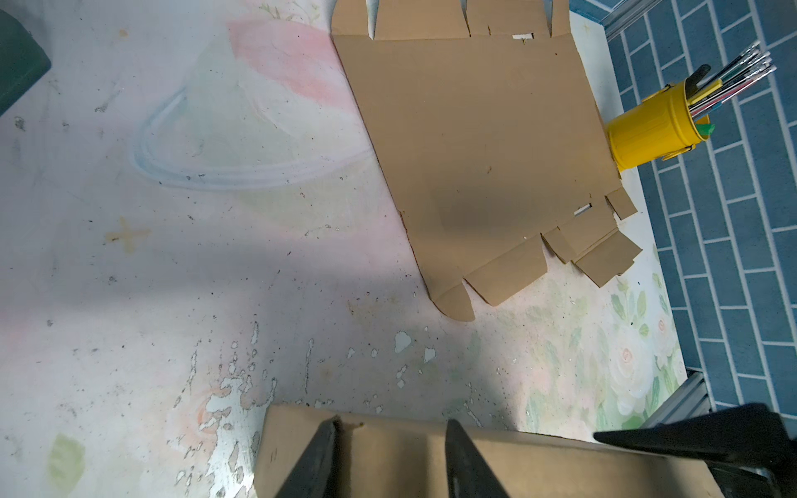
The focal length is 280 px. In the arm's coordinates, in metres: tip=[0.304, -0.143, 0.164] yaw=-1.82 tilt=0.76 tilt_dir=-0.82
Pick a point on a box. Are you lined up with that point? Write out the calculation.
Box: pixel (394, 453)
Going straight down, the gripper lands at: (384, 434)
Error right in the image ≈ 0.002 m
Error up in the image ≈ -0.006 m
Image right, in the arm's axes = (cos(yaw), sin(yaw)) = (cos(-1.82), sin(-1.82)) = (-0.247, -0.969)
Image up, in the arm's axes = (-sin(yaw), cos(yaw)) = (0.969, -0.247)
Move = error right · image right + error up · image up = 0.002 · (-0.247, -0.969) + (-0.006) · (0.969, -0.247) = (-0.006, 0.000) m
New position = tip + move = (0.304, -0.143) + (-0.006, 0.000) = (0.298, -0.143) m
Distance to move = √((-0.006)² + 0.000²) = 0.006 m
Lined up (within 0.02 m)? 0.006 < 0.02, so yes
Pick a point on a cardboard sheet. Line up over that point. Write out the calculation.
Cardboard sheet: pixel (477, 102)
Going straight down, the gripper lands at: (384, 434)
Error right in the image ≈ 0.221 m
Error up in the image ≈ 0.303 m
Image right, in the arm's axes = (cos(yaw), sin(yaw)) = (cos(-1.82), sin(-1.82)) = (-0.247, -0.969)
Image up, in the arm's axes = (-sin(yaw), cos(yaw)) = (0.969, -0.247)
Move = error right · image right + error up · image up = 0.221 · (-0.247, -0.969) + 0.303 · (0.969, -0.247) = (0.239, -0.289) m
New position = tip + move = (0.304, -0.143) + (0.239, -0.289) = (0.543, -0.432) m
Distance to move = √(0.239² + (-0.289)²) = 0.375 m
Lined up before moving (within 0.02 m)? 0.375 ≥ 0.02, so no
